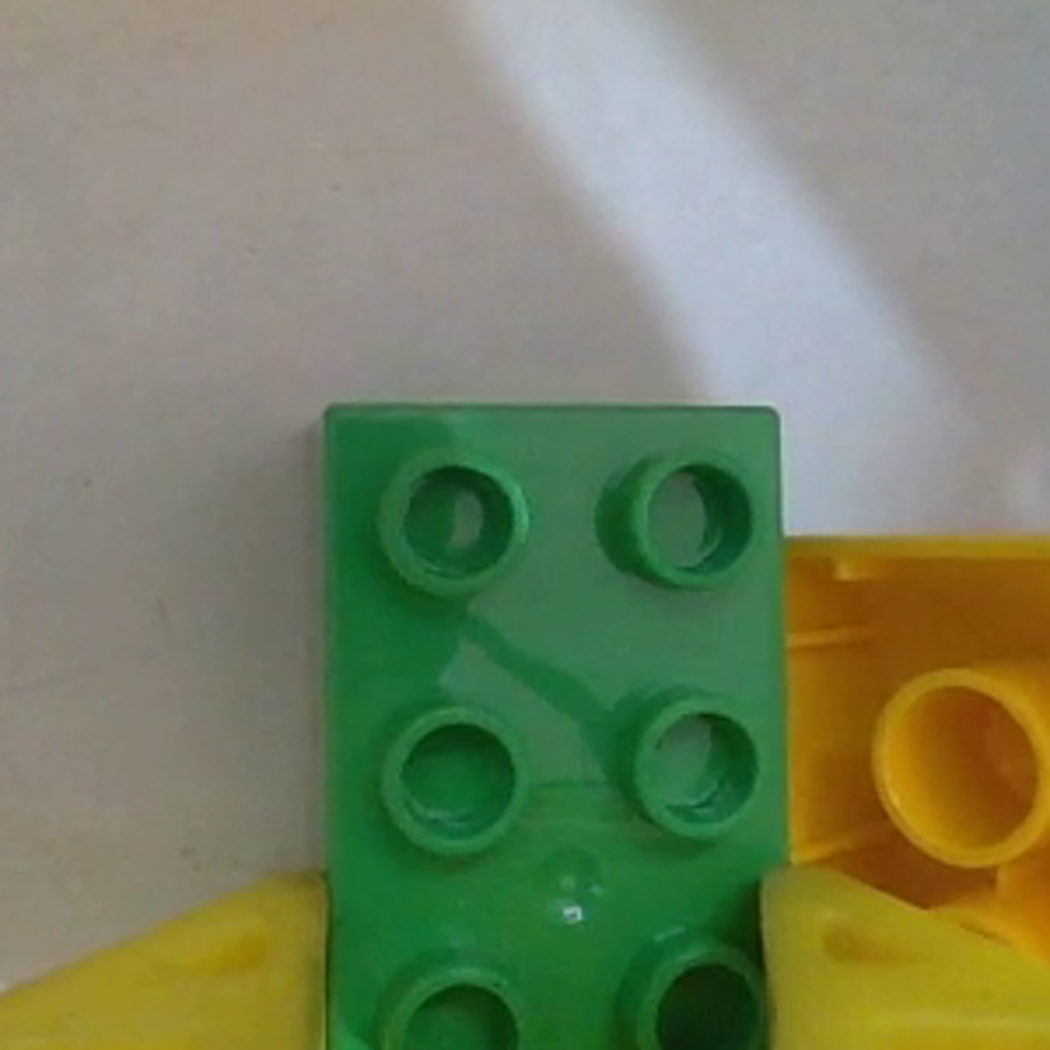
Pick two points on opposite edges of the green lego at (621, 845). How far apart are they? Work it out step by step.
Actual size ≈ 3.0 cm
Edge pixels: (330, 845), (785, 845)
Apparent size = 785 − 330 = 455 px
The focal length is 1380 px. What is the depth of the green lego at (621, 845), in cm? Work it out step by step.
Depth = focal length × actual size ÷ apparent size = 1380 × 3.0 ÷ 455 = 9.1 cm
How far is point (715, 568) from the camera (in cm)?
9.0
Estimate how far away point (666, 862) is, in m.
0.089
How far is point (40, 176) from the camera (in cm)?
10.4
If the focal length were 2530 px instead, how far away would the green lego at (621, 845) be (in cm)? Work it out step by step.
Depth = focal length × actual size ÷ apparent size = 2530 × 3.0 ÷ 455 = 16.7 cm
